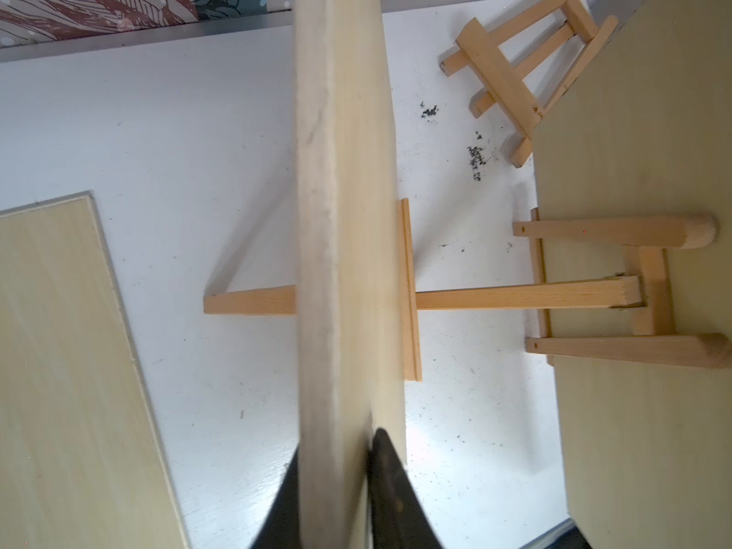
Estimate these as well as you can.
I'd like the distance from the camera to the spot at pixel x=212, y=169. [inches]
13.6 in
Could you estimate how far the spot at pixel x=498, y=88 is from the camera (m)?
0.427 m
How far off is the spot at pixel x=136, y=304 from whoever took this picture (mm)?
316 mm
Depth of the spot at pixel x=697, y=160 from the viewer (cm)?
19.9 cm
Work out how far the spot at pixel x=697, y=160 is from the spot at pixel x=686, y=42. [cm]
6.8 cm
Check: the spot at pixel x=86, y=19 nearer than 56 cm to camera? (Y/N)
Y
